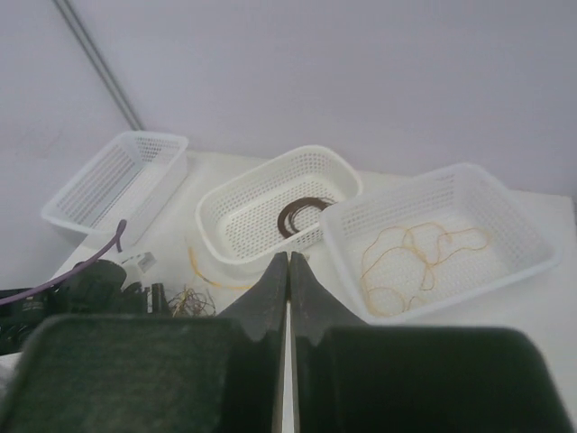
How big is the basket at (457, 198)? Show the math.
Physical size ≈ 35.4 cm
Edge pixels: (338, 273), (524, 210)
Size in pixels = √((524 - 338)² + (273 - 210)²) = 196 px
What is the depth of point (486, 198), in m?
0.691
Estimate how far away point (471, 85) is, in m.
0.647
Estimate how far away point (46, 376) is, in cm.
3.0
